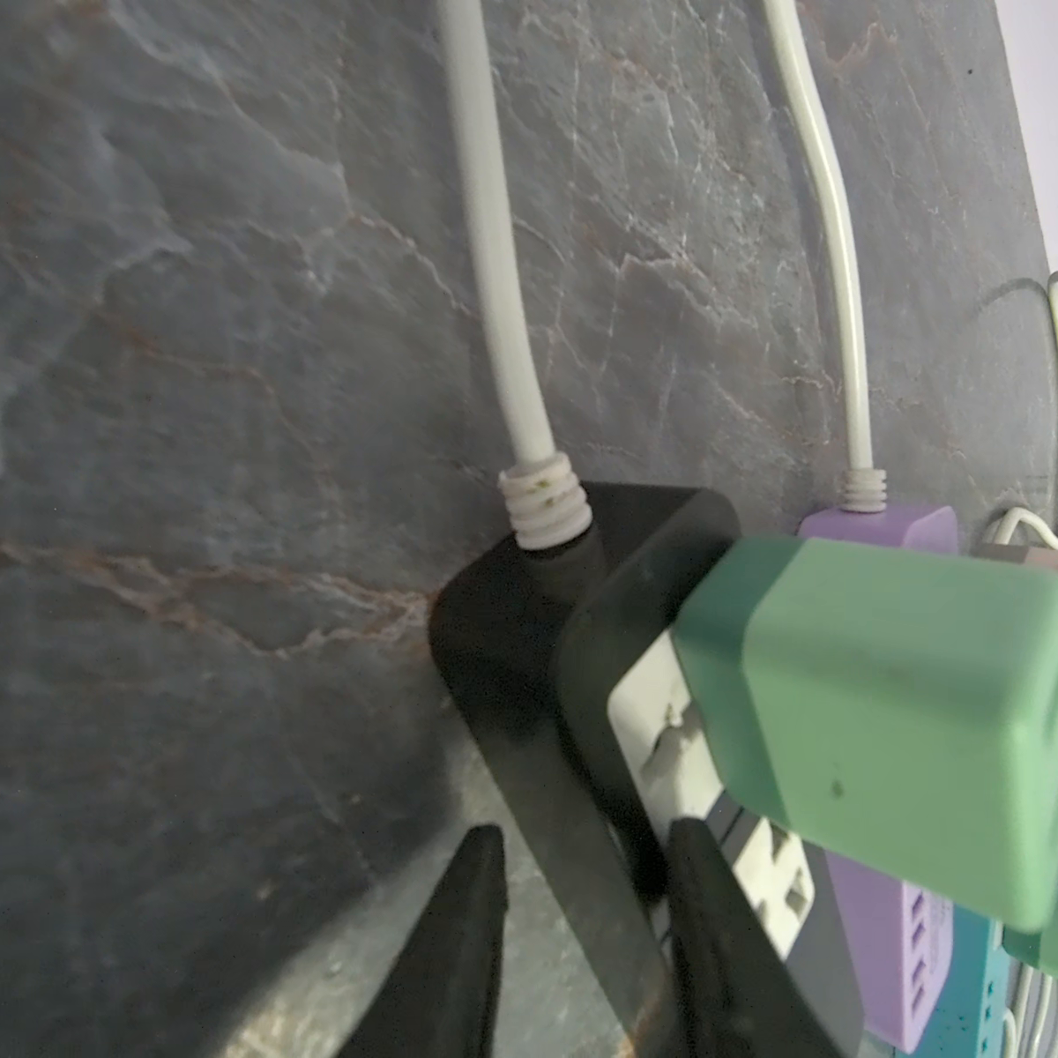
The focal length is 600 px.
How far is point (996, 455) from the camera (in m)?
0.340
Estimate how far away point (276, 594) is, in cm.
8.3
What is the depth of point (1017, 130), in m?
0.341
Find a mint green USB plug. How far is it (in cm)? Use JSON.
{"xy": [875, 666], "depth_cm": 7.1}
